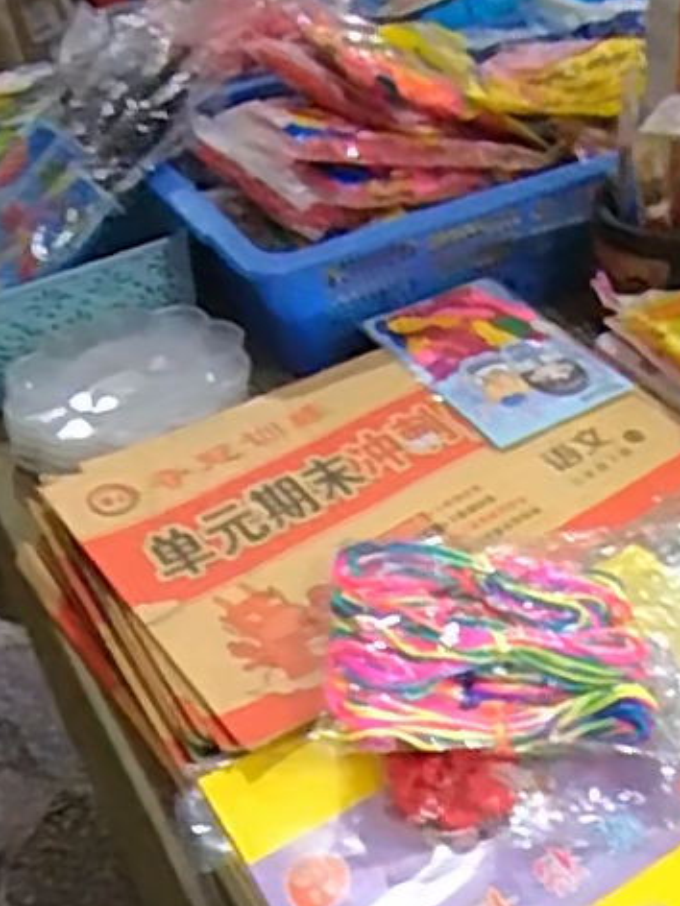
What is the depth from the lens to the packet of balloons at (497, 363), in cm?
84.4
